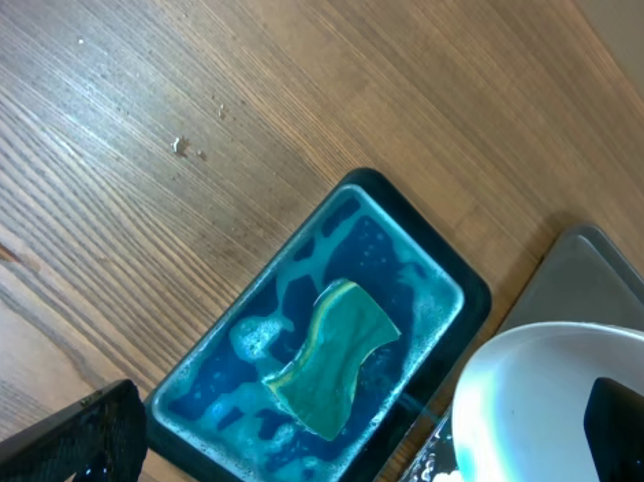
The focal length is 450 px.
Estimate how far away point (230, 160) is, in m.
0.37
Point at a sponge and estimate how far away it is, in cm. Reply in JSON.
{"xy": [335, 358], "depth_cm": 39.2}
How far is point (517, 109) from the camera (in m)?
0.49
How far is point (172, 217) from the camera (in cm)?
35.3
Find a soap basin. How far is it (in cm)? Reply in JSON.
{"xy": [208, 358], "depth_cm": 35.5}
